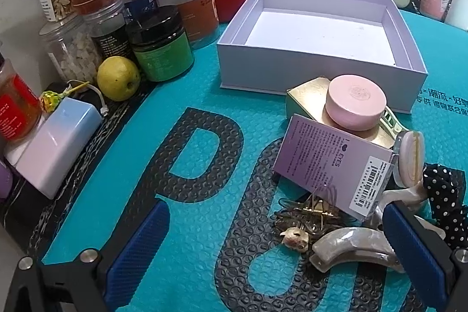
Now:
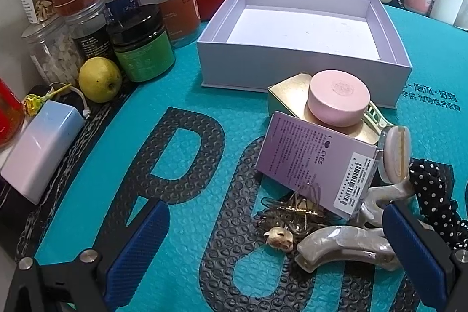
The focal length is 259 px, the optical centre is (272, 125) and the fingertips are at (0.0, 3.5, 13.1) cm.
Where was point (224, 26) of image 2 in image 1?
[242, 28]
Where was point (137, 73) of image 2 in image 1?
[155, 73]
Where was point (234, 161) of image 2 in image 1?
[252, 162]
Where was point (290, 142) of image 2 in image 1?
[308, 144]
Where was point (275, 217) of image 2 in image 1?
[291, 217]
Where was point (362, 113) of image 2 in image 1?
[378, 118]
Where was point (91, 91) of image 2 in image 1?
[109, 89]
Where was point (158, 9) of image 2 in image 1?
[177, 10]
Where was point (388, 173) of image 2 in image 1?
[402, 177]
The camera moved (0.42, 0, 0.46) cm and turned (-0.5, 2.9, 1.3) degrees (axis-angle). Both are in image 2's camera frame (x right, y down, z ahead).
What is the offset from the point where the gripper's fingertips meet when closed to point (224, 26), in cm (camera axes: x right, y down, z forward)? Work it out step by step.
In image 1: (242, 28)
Lens distortion: small
Without the rotation = (242, 28) rotated by (0.5, -2.9, -1.3) degrees = (226, 26)
Shift in x = 226 - 224 = 2 px, too small to triangulate
Depth by eye: about 31.9 cm
Right of the camera: about -6.4 cm
Down from the camera: about -13.1 cm
From the fingertips = (right, down, depth) - fingertips = (-6.4, -13.1, 31.9) - (0.0, 3.5, 13.1) = (-6.4, -16.6, 18.8) cm
Is that point where the fingertips would close? no
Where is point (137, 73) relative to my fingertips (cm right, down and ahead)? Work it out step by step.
In image 1: (155, 73)
Lens distortion: too large to triangulate
Depth by eye: about 27.6 cm
Right of the camera: about -16.2 cm
Down from the camera: about -6.3 cm
From the fingertips = (right, down, depth) - fingertips = (-16.2, -6.3, 27.6) - (0.0, 3.5, 13.1) = (-16.2, -9.8, 14.5) cm
Is that point where the fingertips would close? no
